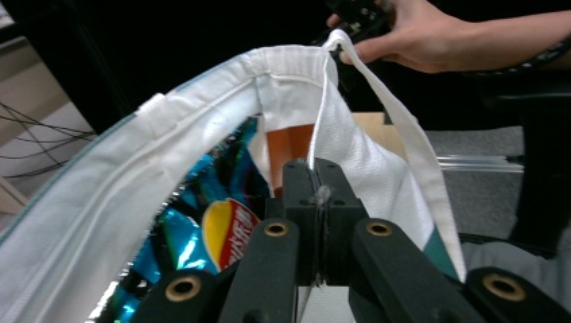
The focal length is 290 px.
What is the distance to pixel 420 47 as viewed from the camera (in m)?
0.291

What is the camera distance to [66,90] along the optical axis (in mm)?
1226

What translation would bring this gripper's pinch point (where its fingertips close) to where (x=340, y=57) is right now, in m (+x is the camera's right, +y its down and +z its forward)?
(0.046, -0.115, 0.185)

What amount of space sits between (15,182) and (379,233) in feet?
7.249

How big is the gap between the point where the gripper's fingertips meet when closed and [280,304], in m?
0.066

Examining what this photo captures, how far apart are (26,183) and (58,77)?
2.702ft

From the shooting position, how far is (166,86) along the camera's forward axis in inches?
52.75

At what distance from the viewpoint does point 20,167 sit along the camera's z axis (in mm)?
1726

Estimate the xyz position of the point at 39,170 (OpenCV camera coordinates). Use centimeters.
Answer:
(-143.5, 4.8, 169.3)

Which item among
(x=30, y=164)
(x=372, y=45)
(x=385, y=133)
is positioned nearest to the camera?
(x=372, y=45)

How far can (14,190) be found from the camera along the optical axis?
1.381 m

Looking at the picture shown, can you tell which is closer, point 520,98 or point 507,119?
point 520,98

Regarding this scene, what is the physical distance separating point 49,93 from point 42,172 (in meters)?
0.498

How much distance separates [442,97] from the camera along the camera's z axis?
1.023 metres

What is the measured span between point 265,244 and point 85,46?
57.21 inches

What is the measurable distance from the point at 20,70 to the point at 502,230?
208.3 cm

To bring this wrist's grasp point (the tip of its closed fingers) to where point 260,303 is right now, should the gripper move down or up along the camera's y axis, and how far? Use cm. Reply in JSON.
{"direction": "down", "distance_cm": 1.7}

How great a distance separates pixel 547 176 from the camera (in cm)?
38.8

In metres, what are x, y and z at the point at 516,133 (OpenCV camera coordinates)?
(0.911, -0.111, 1.142)

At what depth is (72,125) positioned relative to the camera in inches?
68.62

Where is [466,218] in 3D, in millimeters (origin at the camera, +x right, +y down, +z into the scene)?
(605, 189, 969)

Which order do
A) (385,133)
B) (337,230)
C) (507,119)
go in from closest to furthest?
(337,230) < (385,133) < (507,119)

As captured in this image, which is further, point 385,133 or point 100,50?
point 100,50

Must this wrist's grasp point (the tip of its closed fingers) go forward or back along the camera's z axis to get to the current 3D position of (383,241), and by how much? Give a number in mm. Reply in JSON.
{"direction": "back", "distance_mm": 47}

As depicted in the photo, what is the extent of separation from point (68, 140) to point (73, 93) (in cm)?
74.9

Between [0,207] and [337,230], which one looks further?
[0,207]

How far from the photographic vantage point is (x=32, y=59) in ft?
4.621
